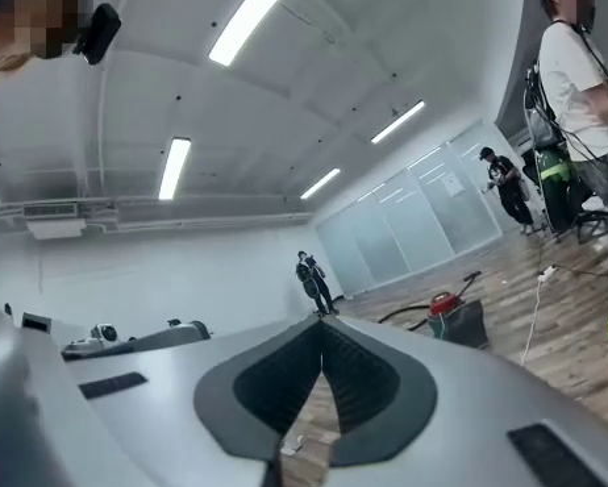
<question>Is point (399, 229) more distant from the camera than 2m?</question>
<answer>Yes.</answer>
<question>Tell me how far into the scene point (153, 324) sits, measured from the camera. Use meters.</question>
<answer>3.06m, roughly.</answer>
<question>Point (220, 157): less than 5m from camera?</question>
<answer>Yes.</answer>
